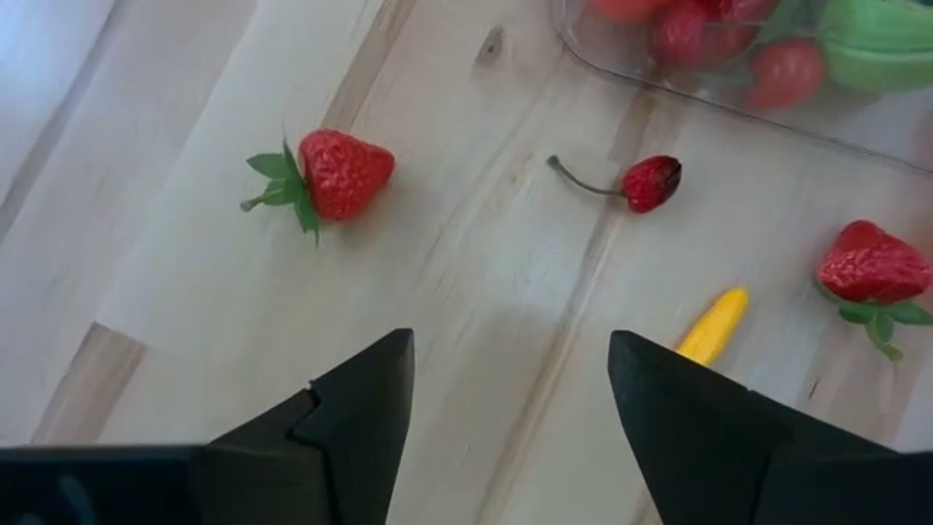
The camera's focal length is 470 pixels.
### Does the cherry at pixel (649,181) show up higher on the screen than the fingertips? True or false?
true

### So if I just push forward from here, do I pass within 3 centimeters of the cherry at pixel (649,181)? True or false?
false

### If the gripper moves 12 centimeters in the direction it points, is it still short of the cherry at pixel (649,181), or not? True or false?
false

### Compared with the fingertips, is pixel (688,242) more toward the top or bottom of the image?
top

